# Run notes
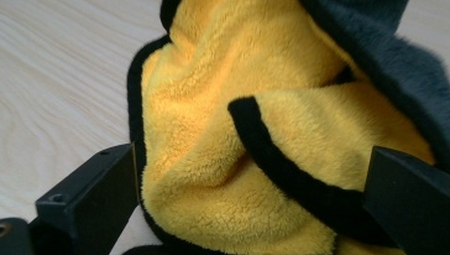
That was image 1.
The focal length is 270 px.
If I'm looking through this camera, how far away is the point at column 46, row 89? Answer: approx. 7.0 in
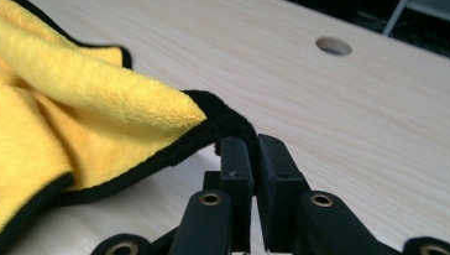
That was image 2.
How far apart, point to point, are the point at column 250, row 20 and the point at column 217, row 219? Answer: approx. 15.0 in
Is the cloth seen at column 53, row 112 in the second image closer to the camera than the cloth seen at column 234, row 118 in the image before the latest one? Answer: nope
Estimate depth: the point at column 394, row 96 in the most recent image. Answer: approx. 11.8 in
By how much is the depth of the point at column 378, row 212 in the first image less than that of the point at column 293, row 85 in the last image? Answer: 8.6 in
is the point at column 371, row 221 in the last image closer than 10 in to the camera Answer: yep
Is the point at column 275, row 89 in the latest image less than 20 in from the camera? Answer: yep
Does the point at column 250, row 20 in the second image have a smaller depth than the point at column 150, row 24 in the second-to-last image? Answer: nope
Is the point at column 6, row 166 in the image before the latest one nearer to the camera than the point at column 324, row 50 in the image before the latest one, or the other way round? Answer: the point at column 324, row 50 in the image before the latest one
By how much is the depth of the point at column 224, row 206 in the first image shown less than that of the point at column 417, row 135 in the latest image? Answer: 6.1 in
